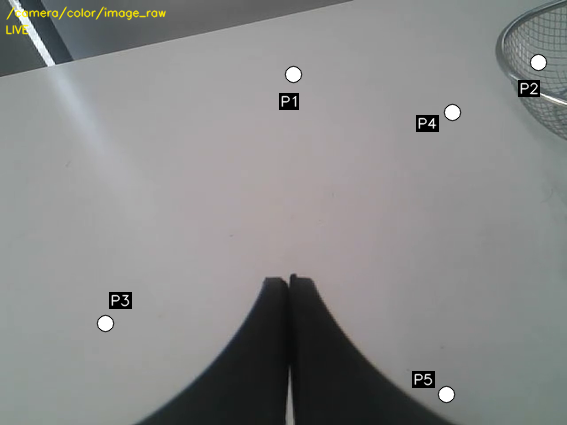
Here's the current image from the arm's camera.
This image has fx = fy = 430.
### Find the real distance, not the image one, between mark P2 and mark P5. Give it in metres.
0.327

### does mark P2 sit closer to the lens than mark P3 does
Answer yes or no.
No

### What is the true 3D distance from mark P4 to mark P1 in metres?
0.206

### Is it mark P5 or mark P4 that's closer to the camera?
mark P5

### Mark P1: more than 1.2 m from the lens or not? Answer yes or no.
No

